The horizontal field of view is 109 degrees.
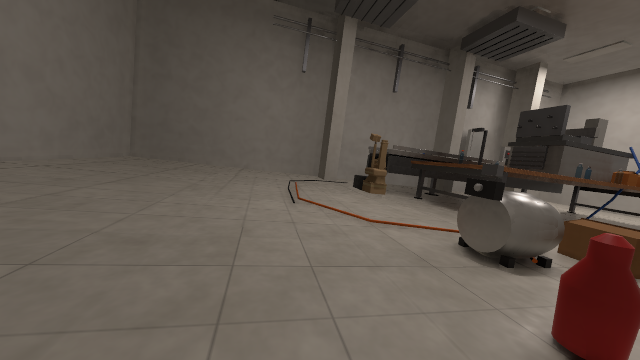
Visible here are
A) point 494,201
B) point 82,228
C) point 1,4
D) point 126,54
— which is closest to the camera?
point 82,228

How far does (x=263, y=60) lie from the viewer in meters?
6.600

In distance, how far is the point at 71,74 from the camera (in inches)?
160.20

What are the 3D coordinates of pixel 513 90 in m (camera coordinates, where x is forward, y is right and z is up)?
(8.561, 7.183, 3.323)

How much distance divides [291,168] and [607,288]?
21.984 feet

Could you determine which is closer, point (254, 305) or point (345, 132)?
point (254, 305)

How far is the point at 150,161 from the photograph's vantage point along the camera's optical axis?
5.478 metres

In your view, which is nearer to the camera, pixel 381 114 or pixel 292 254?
pixel 292 254

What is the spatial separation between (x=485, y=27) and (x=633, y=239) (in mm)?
6728

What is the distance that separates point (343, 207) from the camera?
2.956 meters

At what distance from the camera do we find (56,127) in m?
3.884

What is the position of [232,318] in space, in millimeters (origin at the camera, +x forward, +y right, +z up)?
(797, -302, -479)

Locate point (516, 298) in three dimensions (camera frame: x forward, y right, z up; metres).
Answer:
(1.187, 1.012, -0.610)

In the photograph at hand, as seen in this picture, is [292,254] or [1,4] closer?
[292,254]

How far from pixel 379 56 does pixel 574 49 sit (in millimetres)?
5790

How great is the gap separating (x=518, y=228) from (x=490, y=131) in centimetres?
920.0

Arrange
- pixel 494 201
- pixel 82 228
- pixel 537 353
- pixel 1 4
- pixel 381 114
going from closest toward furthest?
pixel 537 353 → pixel 82 228 → pixel 494 201 → pixel 1 4 → pixel 381 114

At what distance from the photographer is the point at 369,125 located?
24.964 ft

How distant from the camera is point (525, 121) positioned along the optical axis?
14.453 feet

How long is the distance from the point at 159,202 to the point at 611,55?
12.133 metres

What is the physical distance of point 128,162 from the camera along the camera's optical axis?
4.751m

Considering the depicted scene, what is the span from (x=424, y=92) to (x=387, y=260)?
8031 mm

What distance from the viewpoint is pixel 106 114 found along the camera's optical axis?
506.4 centimetres
